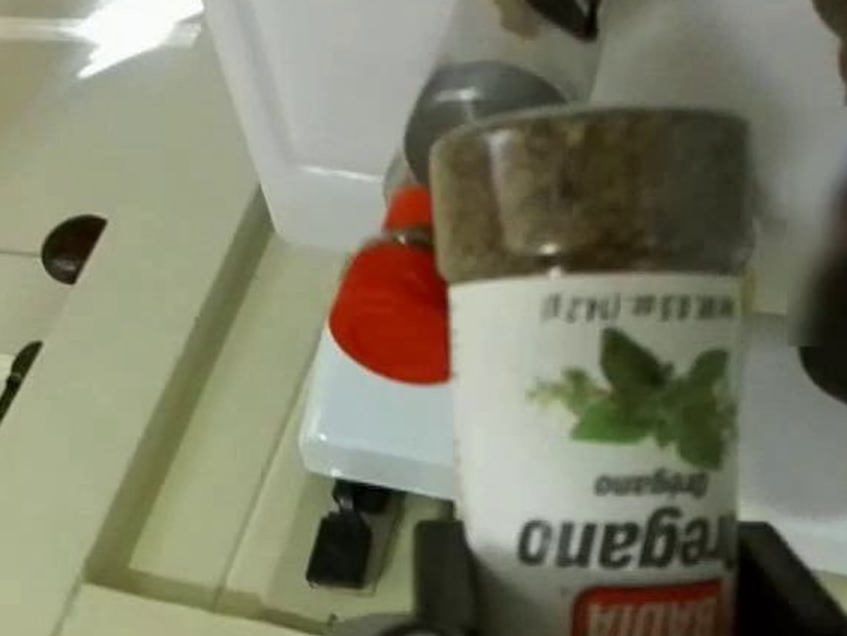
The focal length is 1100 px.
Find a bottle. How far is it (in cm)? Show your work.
Position in the image: (591, 197)
Endpoints: (457, 471), (735, 471)
Size in pixels = 735 - 457 = 278 px
Physical size ≈ 3.7 cm
Distance = focal length × physical size / size in pixels = 1100 × 3.7 / 278 = 14.6 cm
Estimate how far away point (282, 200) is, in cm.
47.5
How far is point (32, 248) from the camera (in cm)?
88.2
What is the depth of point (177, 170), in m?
0.705
